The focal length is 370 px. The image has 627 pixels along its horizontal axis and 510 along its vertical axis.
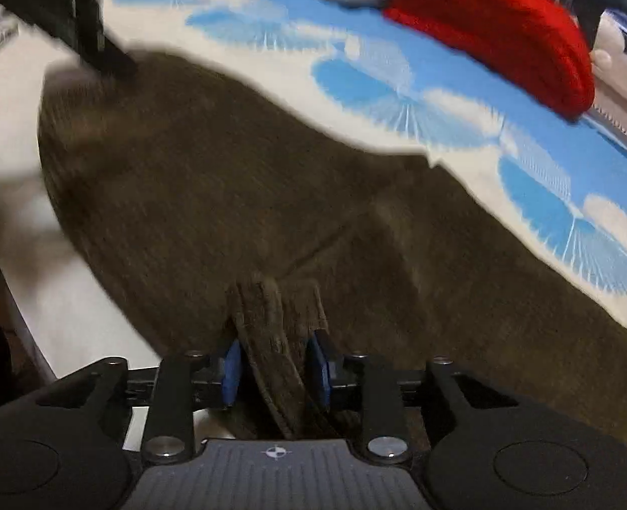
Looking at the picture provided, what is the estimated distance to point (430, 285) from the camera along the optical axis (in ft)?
0.847

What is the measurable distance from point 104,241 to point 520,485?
0.263m

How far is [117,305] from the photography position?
0.220m

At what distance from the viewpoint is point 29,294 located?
8.22 inches

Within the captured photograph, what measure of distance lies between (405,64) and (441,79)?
0.252 ft

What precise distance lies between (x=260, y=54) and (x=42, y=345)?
0.515m

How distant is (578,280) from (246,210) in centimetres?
38.1

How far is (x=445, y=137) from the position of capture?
0.486 m

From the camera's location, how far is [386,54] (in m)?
0.661

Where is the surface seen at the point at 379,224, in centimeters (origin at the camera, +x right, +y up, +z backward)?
(4.9, 2.2, -27.6)

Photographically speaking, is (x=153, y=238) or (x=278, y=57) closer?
(x=153, y=238)

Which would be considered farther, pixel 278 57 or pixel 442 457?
pixel 278 57

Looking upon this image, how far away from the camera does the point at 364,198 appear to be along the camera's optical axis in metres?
0.296

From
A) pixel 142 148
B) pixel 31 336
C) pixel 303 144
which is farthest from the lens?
pixel 303 144

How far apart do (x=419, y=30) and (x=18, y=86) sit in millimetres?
903

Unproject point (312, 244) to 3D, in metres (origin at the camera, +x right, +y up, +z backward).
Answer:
(0.000, 0.007, -0.258)

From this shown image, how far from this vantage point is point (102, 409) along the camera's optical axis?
0.063m

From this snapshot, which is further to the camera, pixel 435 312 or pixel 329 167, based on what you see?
pixel 329 167

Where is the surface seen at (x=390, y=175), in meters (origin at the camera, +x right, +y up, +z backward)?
(0.068, 0.069, -0.323)

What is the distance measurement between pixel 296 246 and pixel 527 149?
50.7cm

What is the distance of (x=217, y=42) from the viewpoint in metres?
0.537

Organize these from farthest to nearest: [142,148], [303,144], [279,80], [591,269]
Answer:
[279,80] → [591,269] → [303,144] → [142,148]

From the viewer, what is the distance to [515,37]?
686 mm
